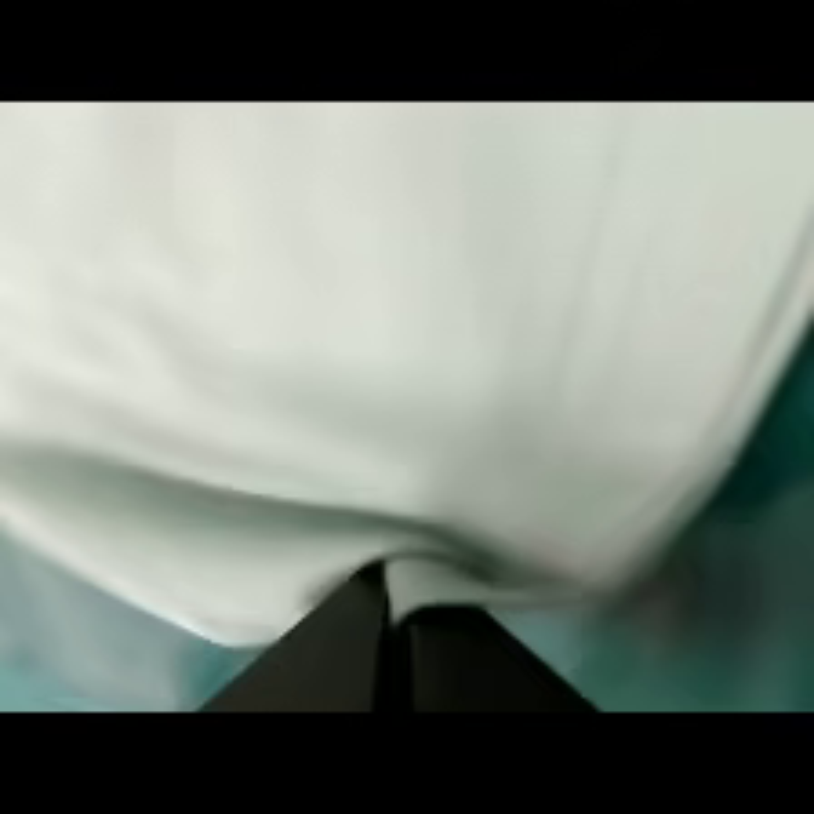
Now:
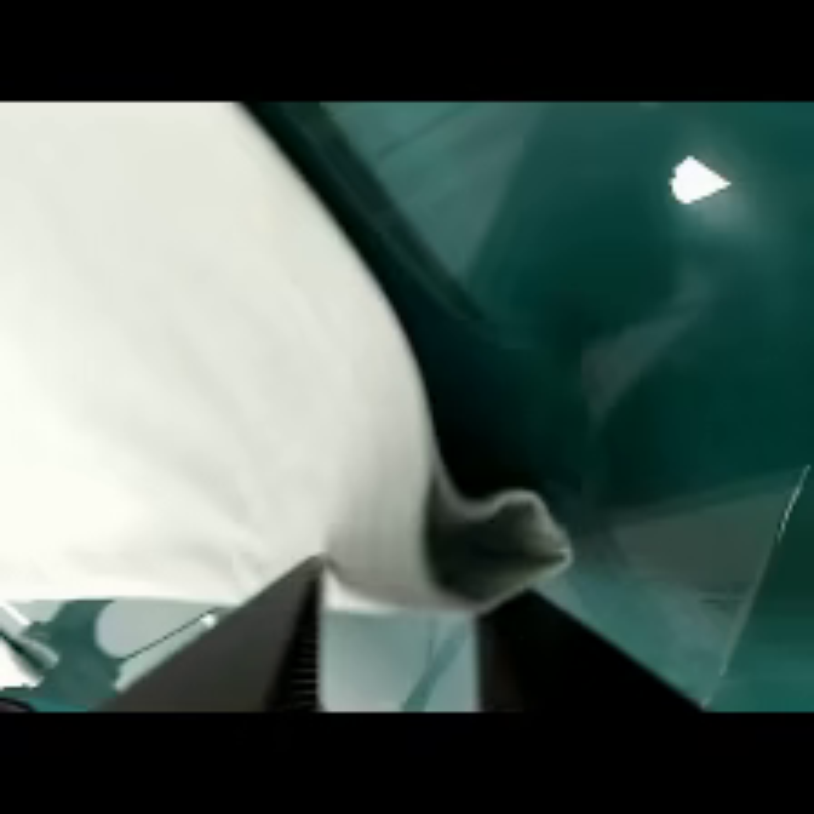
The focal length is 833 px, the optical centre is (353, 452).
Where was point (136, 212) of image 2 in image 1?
out of view
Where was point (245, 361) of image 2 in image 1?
out of view
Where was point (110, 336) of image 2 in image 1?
out of view
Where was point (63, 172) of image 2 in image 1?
out of view
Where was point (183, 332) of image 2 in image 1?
out of view
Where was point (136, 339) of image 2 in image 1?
out of view
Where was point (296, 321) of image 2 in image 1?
out of view
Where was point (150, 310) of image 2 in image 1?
out of view
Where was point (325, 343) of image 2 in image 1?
out of view
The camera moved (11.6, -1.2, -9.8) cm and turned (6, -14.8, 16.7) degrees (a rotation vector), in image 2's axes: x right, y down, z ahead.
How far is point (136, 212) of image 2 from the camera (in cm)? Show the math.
In image 1: out of view, so can't triangulate
Depth by eye ≈ 14.6 cm
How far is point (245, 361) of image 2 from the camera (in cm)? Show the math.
In image 1: out of view, so can't triangulate
Depth by eye ≈ 16.2 cm
